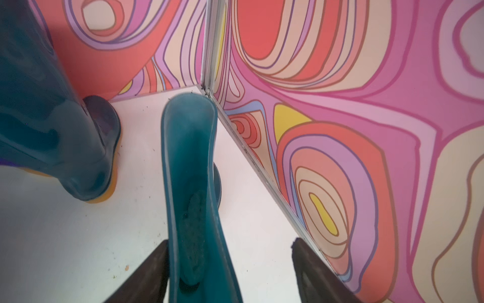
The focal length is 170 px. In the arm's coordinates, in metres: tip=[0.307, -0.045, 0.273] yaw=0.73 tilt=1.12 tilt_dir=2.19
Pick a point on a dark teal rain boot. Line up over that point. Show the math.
Dark teal rain boot: pixel (59, 133)
Spot straight below the gripper: (200, 274)
Gap right in the image ~ -0.205 m
Gap up in the image ~ 0.127 m
Image right, in the arm's axes = (cos(yaw), sin(yaw)) = (cos(0.73), sin(0.73)) = (0.745, 0.667)
Image up, in the arm's axes = (-sin(yaw), cos(yaw)) = (-0.667, 0.745)
Move = gap right * image right + gap up * image up = -0.205 * (0.745, 0.667) + 0.127 * (-0.667, 0.745) = (-0.237, -0.042) m
Target = tip + move = (0.307, -0.045) + (-0.237, -0.042) = (0.070, -0.087) m
Distance to move = sqrt((-0.237)**2 + (-0.042)**2) = 0.241 m
Lined up before the move (within 0.02 m)? 0.241 >= 0.02, so no
